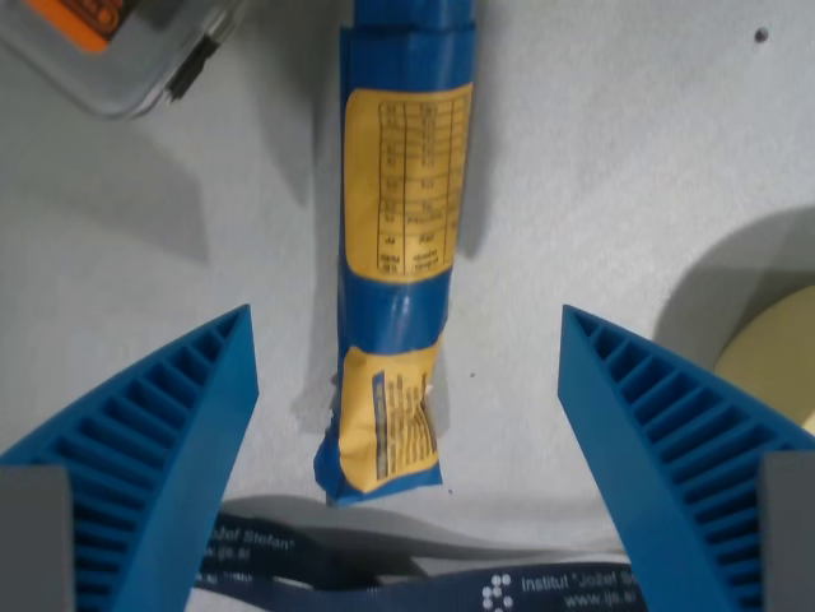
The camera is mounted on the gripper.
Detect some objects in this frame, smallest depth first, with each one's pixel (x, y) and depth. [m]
blue yellow wrapper tube: [408, 65], 0.179 m
clear plastic case: [115, 58], 0.187 m
yellow round object: [772, 360], 0.229 m
dark blue lanyard: [266, 565], 0.266 m

